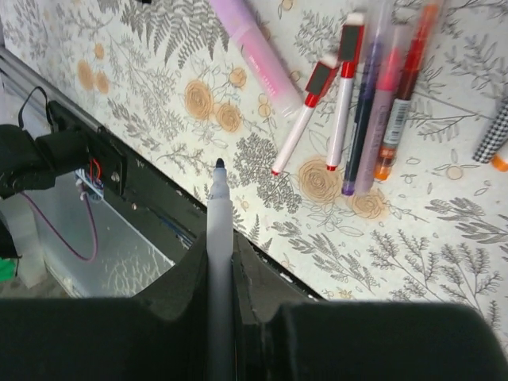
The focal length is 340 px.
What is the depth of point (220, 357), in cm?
9.6
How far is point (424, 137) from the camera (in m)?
0.227
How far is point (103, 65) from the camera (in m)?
0.432
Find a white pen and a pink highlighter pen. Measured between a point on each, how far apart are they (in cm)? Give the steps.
White pen: pixel (325, 73), depth ≈ 24.2 cm
Pink highlighter pen: pixel (236, 15), depth ≈ 26.5 cm
Gap in the image plane ≈ 8.2 cm
Depth gap = 26.5 − 24.2 = 2.3 cm
Distance = √(gap in the image plane² + depth gap²) = √(8.2² + 2.3²) = 8.5 cm
